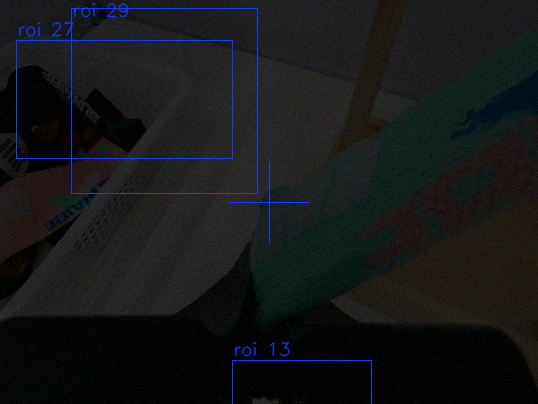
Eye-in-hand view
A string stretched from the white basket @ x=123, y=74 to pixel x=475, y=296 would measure 50.9 cm.
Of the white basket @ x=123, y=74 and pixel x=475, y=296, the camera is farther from the white basket @ x=123, y=74.
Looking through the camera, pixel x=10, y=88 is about 42.6 cm away.
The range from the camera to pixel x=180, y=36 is 66.9 cm.
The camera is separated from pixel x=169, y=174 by 47.9 cm.
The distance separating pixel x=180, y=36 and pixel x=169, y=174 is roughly 33.9 cm.
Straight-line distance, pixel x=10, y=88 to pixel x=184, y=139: 21.6 cm.
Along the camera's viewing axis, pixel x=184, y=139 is 51.6 cm out.
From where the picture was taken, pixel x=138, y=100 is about 48.2 cm away.
